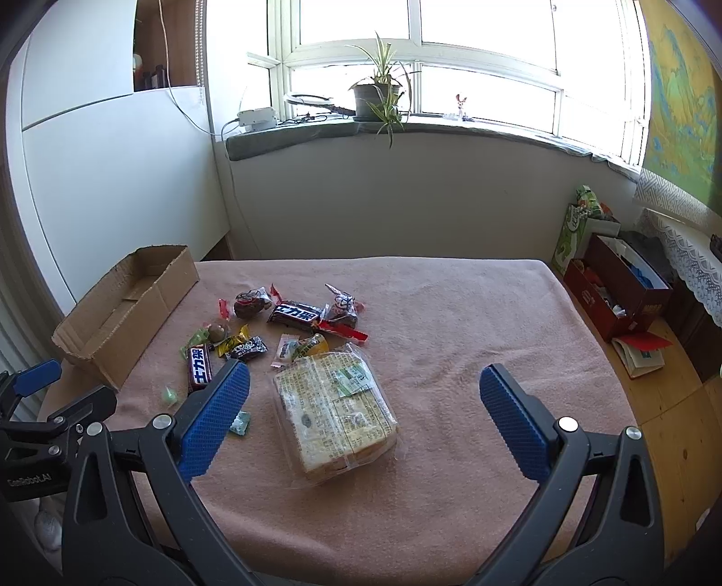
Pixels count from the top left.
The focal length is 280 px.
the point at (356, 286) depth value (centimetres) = 38.2
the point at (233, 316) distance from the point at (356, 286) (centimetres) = 17.3
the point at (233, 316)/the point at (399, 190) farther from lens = point at (399, 190)
